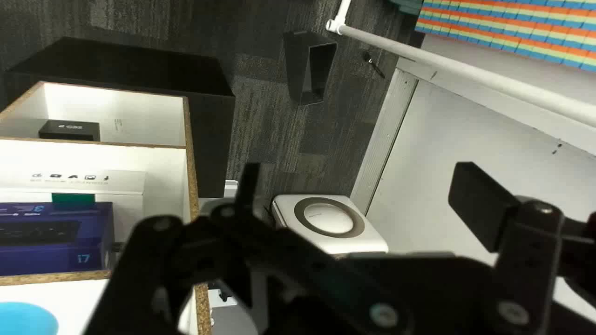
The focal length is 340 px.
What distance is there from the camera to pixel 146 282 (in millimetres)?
83

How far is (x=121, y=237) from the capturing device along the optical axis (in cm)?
55.6

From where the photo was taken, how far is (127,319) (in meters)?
0.073

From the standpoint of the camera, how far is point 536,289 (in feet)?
0.244

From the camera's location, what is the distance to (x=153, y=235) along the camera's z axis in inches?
3.97

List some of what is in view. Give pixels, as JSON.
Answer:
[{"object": "white air purifier", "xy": [330, 224]}]

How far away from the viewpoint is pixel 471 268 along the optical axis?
0.092 meters

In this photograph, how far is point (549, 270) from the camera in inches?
3.15

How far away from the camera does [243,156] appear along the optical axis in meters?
1.465
